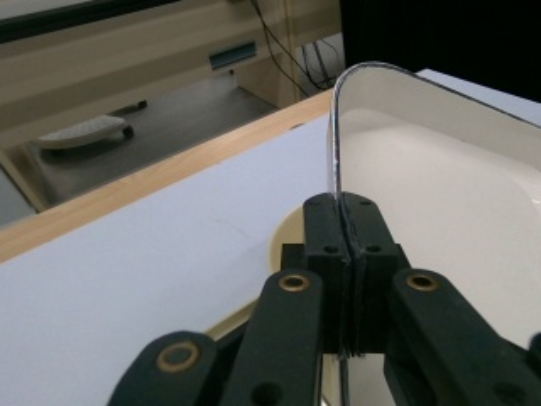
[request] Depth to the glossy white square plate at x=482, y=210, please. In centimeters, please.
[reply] Its depth is about 19.5 centimeters.
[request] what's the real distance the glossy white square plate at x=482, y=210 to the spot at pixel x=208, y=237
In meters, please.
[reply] The distance is about 0.250 meters.
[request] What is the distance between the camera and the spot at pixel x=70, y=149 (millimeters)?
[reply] Roughly 1835 millimeters.
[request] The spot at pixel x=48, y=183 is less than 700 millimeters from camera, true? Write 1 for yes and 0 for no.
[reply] 0
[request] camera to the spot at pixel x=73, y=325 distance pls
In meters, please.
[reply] The camera is 0.313 meters from the spot at pixel x=73, y=325.
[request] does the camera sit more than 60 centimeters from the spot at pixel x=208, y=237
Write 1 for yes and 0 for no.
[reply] 0
